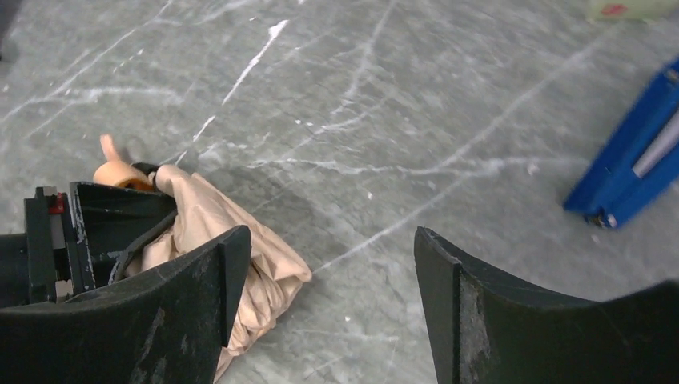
Estimate the distance between the camera and the spot at pixel 351,342.
(A) 29.8 cm (B) 14.2 cm

A

How far is the spot at pixel 299,82 from me, looking through this camera?
(A) 10.9 cm (B) 32.0 cm (C) 18.7 cm

B

From the camera's point of view, which is nearer: the spot at pixel 470,250 or the spot at pixel 275,314?
(A) the spot at pixel 470,250 (B) the spot at pixel 275,314

B

